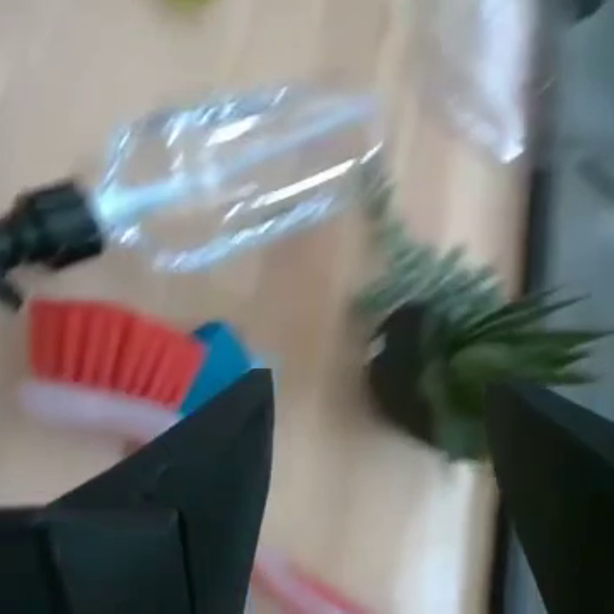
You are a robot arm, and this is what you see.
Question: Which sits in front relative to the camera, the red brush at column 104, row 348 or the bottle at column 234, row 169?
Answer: The red brush

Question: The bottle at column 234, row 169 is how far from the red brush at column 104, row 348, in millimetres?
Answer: 136mm

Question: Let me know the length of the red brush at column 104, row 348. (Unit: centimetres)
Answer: 6.5cm

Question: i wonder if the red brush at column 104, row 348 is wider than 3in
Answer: No

